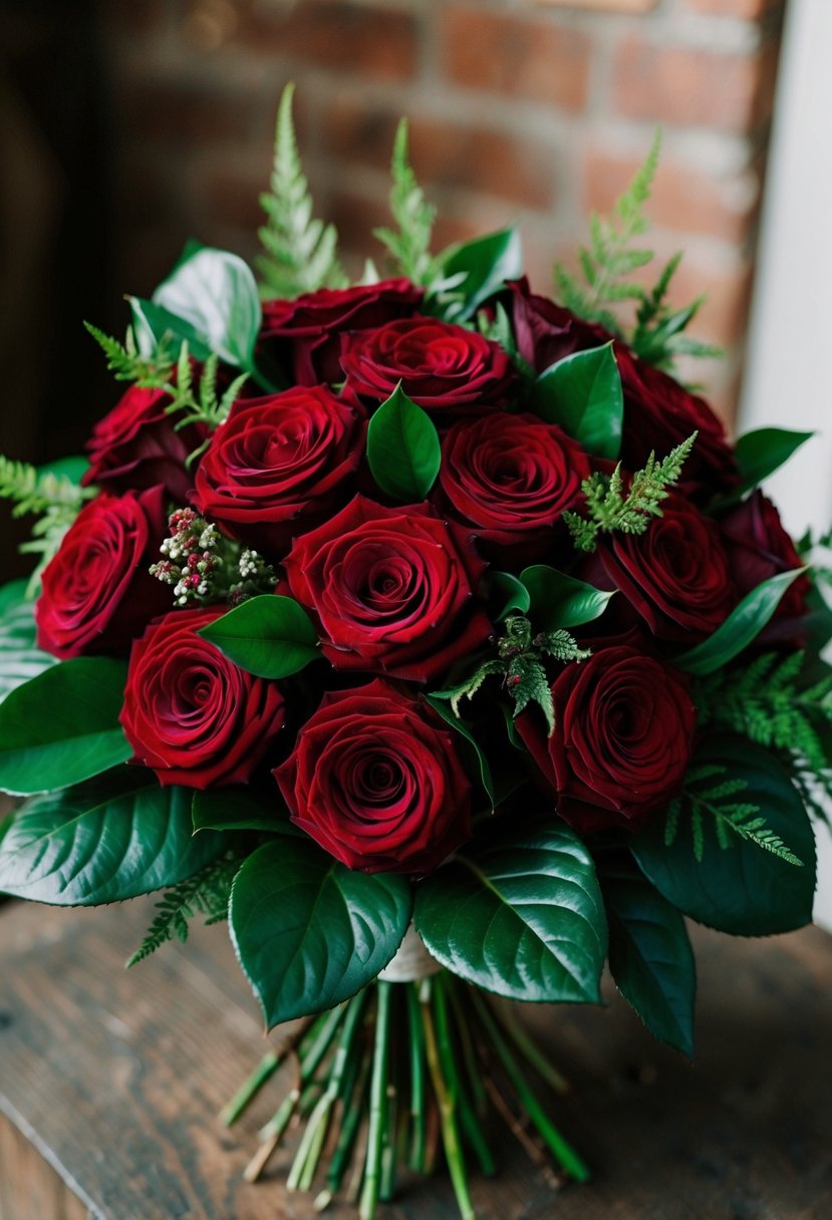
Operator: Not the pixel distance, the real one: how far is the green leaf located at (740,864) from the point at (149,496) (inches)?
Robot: The vector from the green leaf located at (740,864) to the point at (149,496) has a length of 9.1 inches.
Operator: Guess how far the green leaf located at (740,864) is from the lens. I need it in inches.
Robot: The distance from the camera to the green leaf located at (740,864) is 22.9 inches.
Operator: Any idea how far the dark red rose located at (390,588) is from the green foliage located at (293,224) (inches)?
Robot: Between the dark red rose located at (390,588) and the green foliage located at (293,224), the distance is 7.3 inches.
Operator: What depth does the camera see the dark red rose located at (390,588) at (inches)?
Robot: In camera coordinates, the dark red rose located at (390,588) has a depth of 21.7 inches.
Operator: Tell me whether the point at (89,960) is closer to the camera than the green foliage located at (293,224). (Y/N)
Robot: N
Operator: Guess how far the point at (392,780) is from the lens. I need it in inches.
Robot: The point at (392,780) appears at a camera distance of 21.8 inches.
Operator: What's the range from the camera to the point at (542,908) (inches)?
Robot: The scene depth at the point at (542,908) is 22.0 inches.
